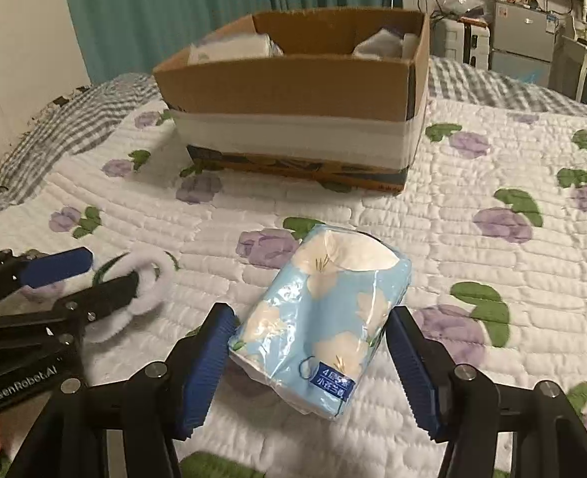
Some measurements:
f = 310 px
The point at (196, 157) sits 30 cm from the camera.
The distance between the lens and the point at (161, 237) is 26 cm.
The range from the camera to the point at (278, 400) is 15 cm.
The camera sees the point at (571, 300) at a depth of 14 cm.
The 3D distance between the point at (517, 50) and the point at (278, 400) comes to 190 cm.
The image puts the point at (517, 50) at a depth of 111 cm.
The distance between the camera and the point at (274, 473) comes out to 12 cm.
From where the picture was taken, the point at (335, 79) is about 18 cm away.
